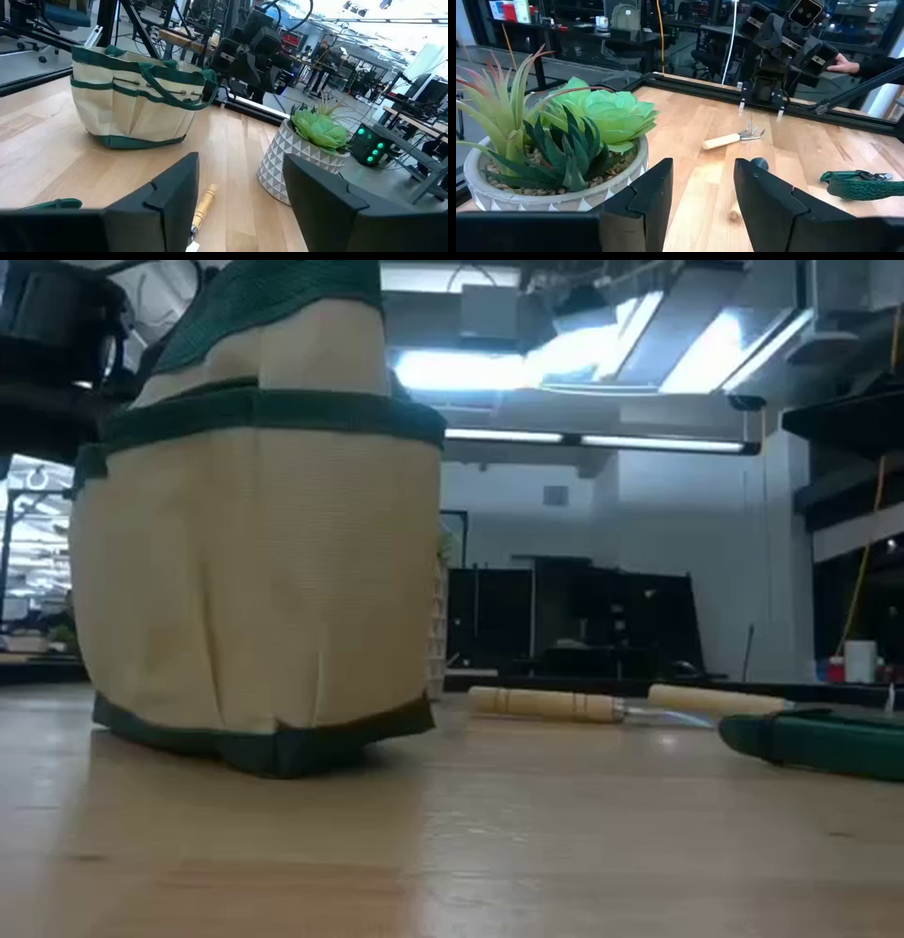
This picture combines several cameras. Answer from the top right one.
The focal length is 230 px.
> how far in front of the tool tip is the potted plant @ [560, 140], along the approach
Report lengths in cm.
3.9cm
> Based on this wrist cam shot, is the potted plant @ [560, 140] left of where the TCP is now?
yes
